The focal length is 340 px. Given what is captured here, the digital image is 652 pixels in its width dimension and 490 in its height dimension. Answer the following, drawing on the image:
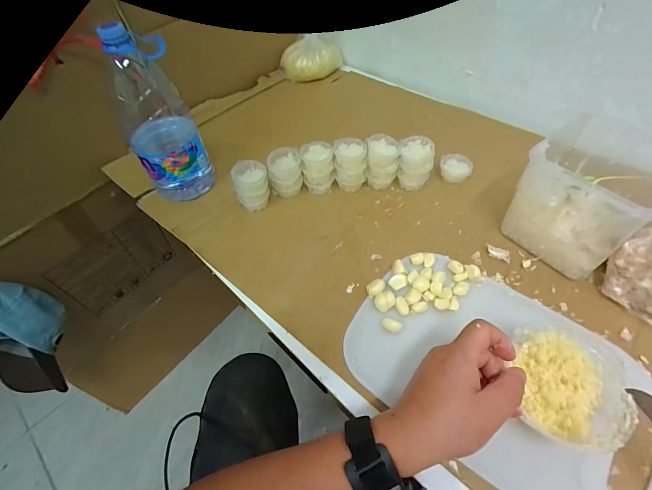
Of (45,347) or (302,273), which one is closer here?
(302,273)

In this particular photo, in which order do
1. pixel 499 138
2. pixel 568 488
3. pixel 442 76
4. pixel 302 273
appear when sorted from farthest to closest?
pixel 442 76 > pixel 499 138 > pixel 302 273 > pixel 568 488

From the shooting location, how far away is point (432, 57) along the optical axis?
686 millimetres

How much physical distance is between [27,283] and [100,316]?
1.014ft

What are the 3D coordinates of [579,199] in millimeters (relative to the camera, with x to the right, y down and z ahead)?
(322, -58, 428)

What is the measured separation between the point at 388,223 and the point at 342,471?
339 millimetres

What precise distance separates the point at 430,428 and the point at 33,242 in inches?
26.65

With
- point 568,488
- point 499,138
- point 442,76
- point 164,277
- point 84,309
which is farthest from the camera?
point 164,277

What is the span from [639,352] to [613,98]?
0.410m

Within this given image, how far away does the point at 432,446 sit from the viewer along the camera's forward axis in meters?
0.257

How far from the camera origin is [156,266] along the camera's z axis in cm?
93.6

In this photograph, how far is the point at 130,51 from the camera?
42.7cm

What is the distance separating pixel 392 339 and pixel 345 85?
624 millimetres

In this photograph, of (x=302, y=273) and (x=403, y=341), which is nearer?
(x=403, y=341)

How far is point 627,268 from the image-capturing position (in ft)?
1.317

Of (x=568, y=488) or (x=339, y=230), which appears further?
(x=339, y=230)

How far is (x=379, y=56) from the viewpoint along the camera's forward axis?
2.544ft

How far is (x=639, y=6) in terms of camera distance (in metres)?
0.462

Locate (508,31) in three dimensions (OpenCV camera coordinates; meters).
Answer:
(0.311, -0.365, 0.575)

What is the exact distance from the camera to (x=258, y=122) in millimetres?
680

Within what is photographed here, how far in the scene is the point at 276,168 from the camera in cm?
51.9

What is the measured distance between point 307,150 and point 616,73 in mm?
493

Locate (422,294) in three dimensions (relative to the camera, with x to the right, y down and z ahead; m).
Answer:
(0.123, 0.063, 0.428)
